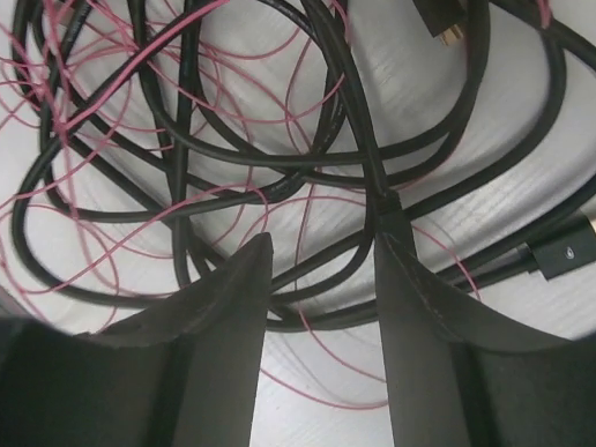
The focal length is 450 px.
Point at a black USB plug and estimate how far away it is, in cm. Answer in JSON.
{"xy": [582, 243], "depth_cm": 18.7}
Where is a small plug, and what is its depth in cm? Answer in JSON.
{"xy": [436, 2], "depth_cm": 17.7}
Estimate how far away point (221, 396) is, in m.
0.084
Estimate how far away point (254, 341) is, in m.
0.121
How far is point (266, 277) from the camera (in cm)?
14.3
